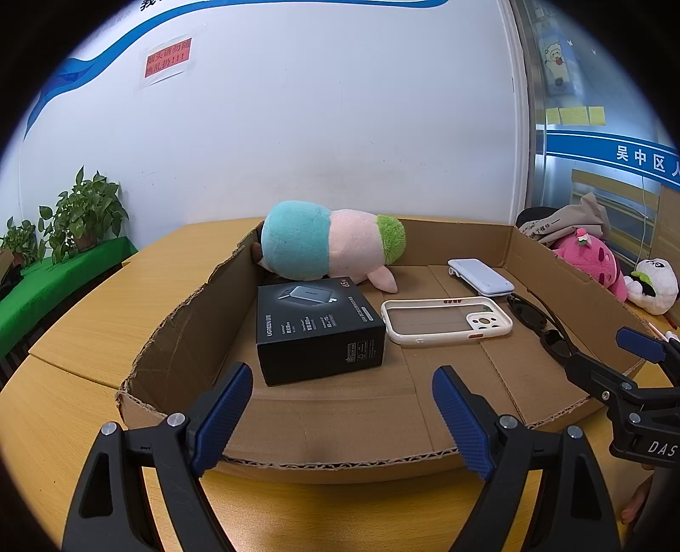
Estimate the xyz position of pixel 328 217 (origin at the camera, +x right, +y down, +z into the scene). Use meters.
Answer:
(-0.016, -0.094, 0.309)

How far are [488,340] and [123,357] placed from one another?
414 millimetres

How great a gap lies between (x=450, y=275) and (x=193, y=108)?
0.991m

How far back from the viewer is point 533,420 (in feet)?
0.500

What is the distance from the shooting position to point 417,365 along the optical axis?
0.223 m

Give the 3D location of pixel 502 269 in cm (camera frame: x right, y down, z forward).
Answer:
(30.2, -4.8, 42.4)

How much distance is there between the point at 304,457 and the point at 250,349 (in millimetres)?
123

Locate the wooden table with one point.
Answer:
(84, 323)

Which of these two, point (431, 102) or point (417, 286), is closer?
point (417, 286)

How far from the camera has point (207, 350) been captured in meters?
0.195

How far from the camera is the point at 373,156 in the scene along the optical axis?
0.783 metres

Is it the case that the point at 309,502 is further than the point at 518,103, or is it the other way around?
the point at 518,103

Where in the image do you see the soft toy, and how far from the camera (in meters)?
(332, 246), 0.303 meters

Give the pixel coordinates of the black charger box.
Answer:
(318, 330)

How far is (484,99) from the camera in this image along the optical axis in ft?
2.163

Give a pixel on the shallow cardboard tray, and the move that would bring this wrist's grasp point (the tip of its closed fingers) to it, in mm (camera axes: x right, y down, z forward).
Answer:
(191, 309), offset (-116, -23, 49)

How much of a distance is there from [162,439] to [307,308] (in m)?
0.168

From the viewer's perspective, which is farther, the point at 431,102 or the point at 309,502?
the point at 431,102

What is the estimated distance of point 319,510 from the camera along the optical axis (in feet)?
0.379

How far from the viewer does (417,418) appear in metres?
0.172

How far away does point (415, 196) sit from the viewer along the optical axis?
85.1 centimetres
